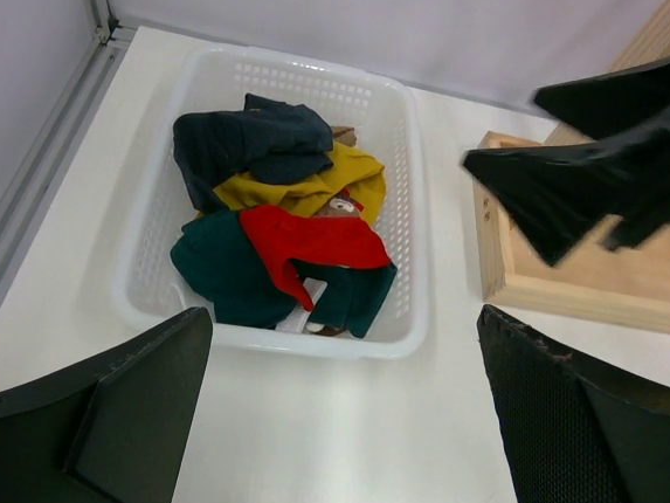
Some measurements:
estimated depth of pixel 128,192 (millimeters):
522
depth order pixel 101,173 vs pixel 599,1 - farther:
pixel 599,1
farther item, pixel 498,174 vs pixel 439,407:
pixel 439,407
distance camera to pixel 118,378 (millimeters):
90
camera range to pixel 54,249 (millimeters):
471
